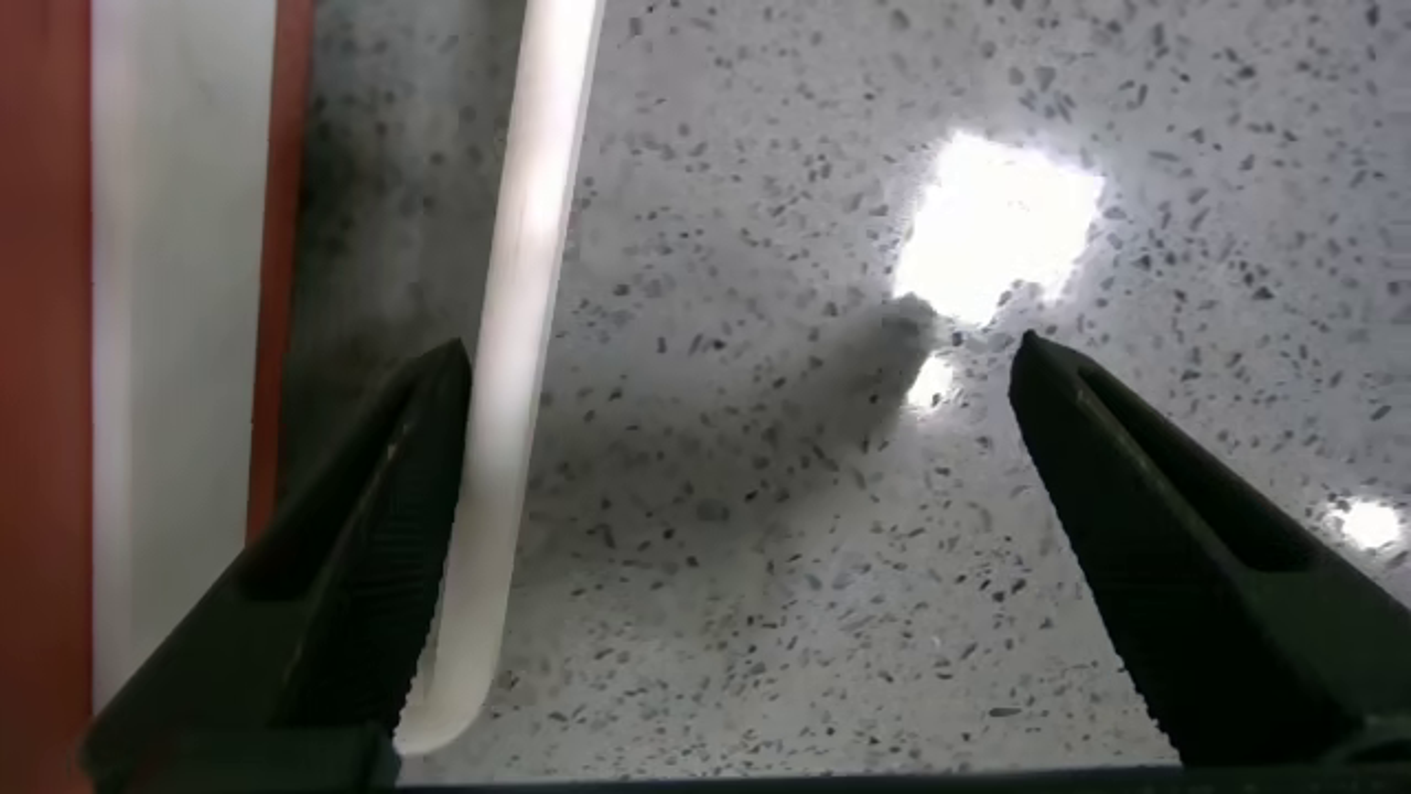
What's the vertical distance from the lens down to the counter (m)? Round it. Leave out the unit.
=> 0.15
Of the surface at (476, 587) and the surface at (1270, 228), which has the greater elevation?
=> surface at (476, 587)
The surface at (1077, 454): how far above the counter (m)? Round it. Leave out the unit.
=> 0.05
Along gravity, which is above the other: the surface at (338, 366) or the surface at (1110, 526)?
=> surface at (1110, 526)
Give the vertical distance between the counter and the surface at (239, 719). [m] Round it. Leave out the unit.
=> 0.09
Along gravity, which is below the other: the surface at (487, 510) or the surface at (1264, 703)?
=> surface at (487, 510)
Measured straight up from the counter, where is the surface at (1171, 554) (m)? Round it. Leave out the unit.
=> 0.07
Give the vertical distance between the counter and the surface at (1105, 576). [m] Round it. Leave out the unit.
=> 0.06
